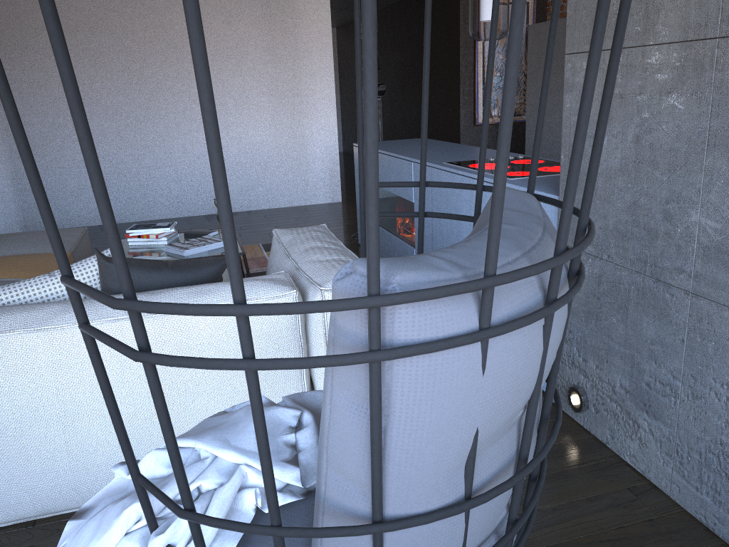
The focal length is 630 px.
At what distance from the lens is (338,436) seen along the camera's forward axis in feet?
2.23

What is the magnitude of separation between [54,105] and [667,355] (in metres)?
6.26

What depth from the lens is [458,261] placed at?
2.22ft

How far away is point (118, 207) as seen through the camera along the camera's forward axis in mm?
6712

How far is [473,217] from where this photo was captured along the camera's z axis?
45.4 inches

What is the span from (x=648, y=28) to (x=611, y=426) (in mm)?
1291

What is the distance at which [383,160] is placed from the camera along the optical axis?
14.3 feet

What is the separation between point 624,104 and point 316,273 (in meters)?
1.13

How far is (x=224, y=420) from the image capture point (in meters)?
1.02

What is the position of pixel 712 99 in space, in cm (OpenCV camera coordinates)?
(89, -46, 162)

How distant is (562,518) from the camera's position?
6.21 feet

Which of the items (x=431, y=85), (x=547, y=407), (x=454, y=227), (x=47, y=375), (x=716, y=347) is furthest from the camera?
(x=431, y=85)

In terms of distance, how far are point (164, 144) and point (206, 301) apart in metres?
5.16

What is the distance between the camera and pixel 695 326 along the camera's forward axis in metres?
1.76

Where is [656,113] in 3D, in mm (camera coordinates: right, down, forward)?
(836, -470, 1811)

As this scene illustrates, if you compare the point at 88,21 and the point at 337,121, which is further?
the point at 337,121

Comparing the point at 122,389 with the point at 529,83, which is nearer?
the point at 122,389

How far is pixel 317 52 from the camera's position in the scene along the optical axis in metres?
6.86

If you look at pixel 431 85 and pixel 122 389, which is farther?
pixel 431 85

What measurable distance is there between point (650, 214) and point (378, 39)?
896cm

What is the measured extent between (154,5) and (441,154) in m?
3.99

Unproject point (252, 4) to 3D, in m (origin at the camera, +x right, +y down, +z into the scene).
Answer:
(-1.16, -2.83, 6.55)

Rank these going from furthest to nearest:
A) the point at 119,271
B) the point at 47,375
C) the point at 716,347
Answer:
the point at 47,375, the point at 716,347, the point at 119,271
